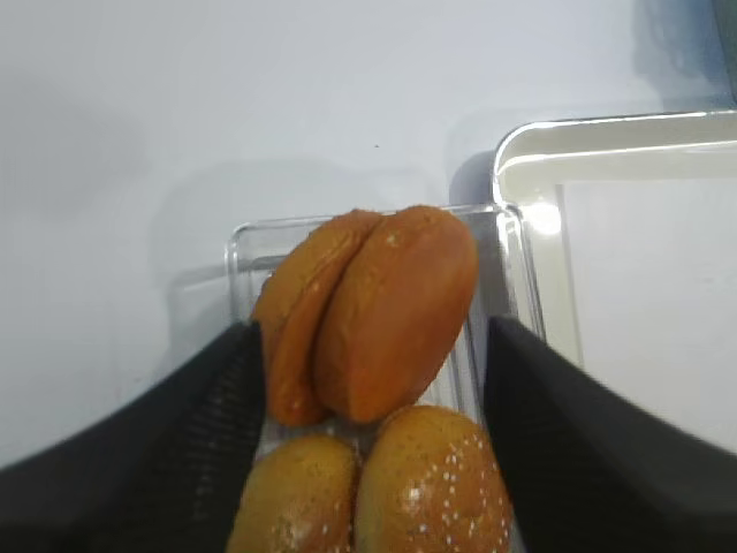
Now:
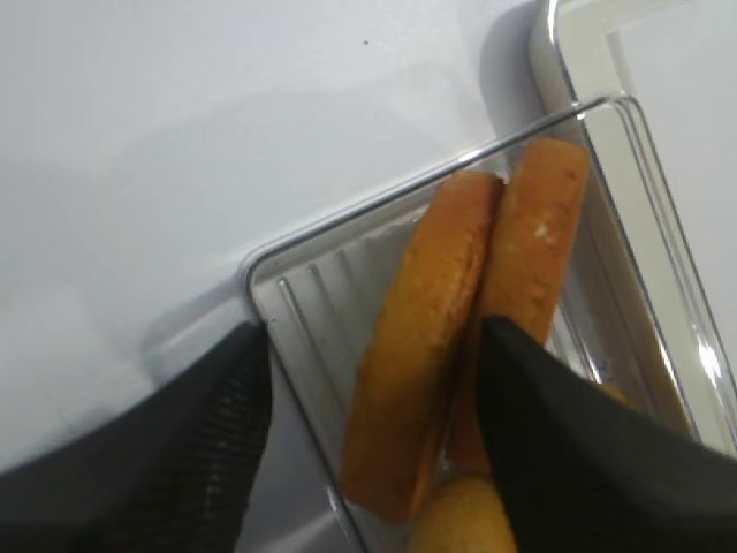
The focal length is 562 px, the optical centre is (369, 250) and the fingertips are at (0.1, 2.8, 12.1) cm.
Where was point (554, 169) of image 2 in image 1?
[417, 215]
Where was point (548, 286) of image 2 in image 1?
[382, 267]
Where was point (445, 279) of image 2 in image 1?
[326, 245]
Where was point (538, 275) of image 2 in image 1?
[378, 261]
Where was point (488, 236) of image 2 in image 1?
[364, 239]
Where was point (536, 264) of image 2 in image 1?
[379, 255]
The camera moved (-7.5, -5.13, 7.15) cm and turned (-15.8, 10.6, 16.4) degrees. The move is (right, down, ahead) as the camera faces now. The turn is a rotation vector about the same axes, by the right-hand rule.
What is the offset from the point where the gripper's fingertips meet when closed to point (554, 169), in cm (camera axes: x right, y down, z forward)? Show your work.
Match in image 1: (417, 215)
Lens distortion: small
With the camera's turn undone = (417, 215) rotated by (15.8, -10.6, -16.4) degrees = (277, 56)
Parallax in x = 277 - 554 = -277 px
Pixels from centre = 277 - 369 = -92 px
Depth = (focal length * move right - pixels from centre * move ahead) / parallax = (562 * (-7.5) - (-92) * 7.15) / (-277) = (-4215 - (-657.8)) / (-277) = -3557.2 / (-277) = 12.8 cm
Right of the camera = (x - centre x) * depth / focal length = (554 - 369) * 12.8 / 562 = 4.2 cm
Down from the camera = (y - centre y) * depth / focal length = (169 - 250) * 12.8 / 562 = -1.8 cm
From the fingertips = (right, down, depth) - fingertips = (4.2, -1.8, 12.8) - (0.1, 2.8, 12.1) = (4.1, -4.6, 0.7) cm
Is that point where the fingertips would close? no
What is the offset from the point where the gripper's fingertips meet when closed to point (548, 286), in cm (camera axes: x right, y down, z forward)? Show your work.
Match in image 1: (382, 267)
Lens distortion: small
With the camera's turn undone = (382, 267) rotated by (15.8, -10.6, -16.4) degrees = (258, 121)
Parallax in x = 258 - 548 = -290 px
Pixels from centre = 258 - 369 = -111 px
Depth = (focal length * move right - pixels from centre * move ahead) / parallax = (562 * (-7.5) - (-111) * 7.15) / (-290) = (-4215 - (-793.65)) / (-290) = -3421.35 / (-290) = 11.8 cm
Right of the camera = (x - centre x) * depth / focal length = (548 - 369) * 11.8 / 562 = 3.8 cm
Down from the camera = (y - centre y) * depth / focal length = (286 - 250) * 11.8 / 562 = 0.8 cm
From the fingertips = (right, down, depth) - fingertips = (3.8, 0.8, 11.8) - (0.1, 2.8, 12.1) = (3.7, -2.0, -0.3) cm
Is that point where the fingertips would close? no
